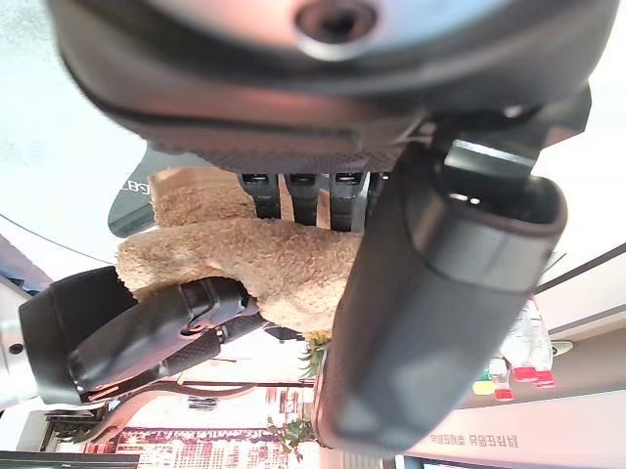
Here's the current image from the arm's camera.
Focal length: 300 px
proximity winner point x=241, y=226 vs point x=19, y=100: point x=241, y=226
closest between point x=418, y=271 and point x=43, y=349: point x=418, y=271
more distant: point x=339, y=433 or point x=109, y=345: point x=109, y=345
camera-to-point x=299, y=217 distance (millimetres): 159
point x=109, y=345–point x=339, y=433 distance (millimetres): 141
